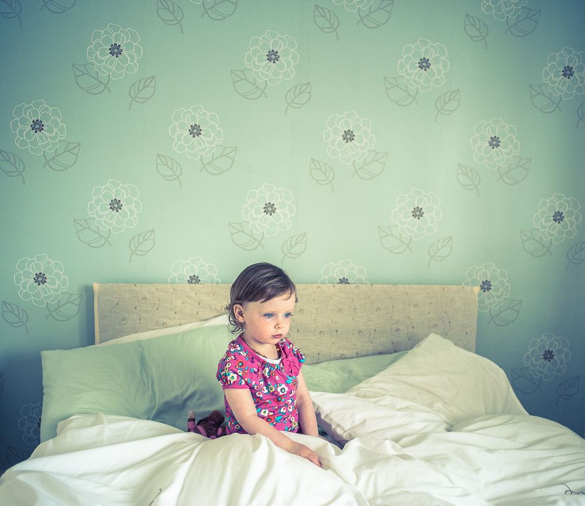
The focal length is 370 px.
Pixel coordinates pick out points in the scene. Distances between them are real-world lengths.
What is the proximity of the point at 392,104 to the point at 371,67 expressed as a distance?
7.5 inches

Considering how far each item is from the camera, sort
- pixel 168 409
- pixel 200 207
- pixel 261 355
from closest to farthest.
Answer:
1. pixel 261 355
2. pixel 168 409
3. pixel 200 207

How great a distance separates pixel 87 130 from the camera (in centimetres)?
160

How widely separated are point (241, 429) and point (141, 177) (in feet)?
3.74

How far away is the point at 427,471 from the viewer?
799 millimetres

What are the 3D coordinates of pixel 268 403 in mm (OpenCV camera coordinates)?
(-71, 437, 1068)

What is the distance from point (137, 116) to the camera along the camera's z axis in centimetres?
161

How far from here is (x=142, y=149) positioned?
1.62 m

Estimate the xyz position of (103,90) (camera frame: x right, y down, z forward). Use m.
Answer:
(-0.82, -0.71, 1.59)

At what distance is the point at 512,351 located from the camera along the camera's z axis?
1824mm

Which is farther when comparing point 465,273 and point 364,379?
point 465,273

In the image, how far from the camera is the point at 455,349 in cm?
144

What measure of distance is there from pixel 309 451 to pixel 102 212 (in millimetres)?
1313

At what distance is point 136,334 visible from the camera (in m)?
1.52

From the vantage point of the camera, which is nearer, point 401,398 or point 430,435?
point 430,435

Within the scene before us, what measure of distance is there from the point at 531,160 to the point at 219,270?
1597 millimetres

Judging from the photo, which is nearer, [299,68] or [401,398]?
[401,398]

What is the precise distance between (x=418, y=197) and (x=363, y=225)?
0.98 ft

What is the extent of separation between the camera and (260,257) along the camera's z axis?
1.68 metres

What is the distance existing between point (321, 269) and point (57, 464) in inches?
46.7

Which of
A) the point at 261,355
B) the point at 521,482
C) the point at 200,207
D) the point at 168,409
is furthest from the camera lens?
the point at 200,207

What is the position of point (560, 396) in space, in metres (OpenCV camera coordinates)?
(1.34, 0.72, 1.84)

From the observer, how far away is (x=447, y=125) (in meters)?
1.75
